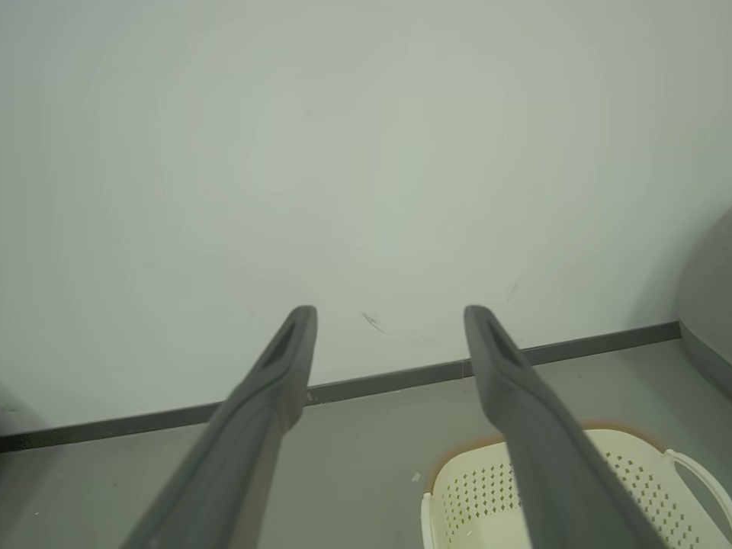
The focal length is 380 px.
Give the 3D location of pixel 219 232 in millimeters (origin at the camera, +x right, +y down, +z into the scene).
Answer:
(-215, -62, 571)

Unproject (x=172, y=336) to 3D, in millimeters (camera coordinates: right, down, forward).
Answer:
(-333, 108, 677)

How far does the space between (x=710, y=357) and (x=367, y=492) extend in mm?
595

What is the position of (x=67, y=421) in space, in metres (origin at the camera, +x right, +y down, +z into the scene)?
(-0.586, 0.289, 0.767)

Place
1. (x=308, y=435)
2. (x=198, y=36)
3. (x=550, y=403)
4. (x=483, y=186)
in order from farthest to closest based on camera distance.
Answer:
(x=308, y=435), (x=483, y=186), (x=198, y=36), (x=550, y=403)

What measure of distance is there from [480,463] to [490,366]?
0.434m

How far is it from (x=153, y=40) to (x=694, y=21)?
0.661 m

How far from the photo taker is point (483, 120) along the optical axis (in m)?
0.482

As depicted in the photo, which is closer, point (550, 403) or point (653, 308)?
point (550, 403)

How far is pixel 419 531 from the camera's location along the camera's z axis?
1.618 ft

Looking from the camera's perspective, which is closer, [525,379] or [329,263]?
[525,379]

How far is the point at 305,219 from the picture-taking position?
55.9 cm

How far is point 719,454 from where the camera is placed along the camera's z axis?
49.2 centimetres

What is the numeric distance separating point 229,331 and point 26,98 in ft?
1.373

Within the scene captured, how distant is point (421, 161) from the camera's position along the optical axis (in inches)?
20.19

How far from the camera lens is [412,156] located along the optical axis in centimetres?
50.9

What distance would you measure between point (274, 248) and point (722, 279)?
2.278 ft

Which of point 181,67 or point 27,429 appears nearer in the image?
point 181,67

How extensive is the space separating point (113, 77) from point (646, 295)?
2.925 feet

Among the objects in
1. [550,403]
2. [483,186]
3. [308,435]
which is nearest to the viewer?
[550,403]

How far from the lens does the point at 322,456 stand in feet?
2.012

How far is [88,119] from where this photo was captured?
0.481m

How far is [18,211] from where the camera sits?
545 millimetres
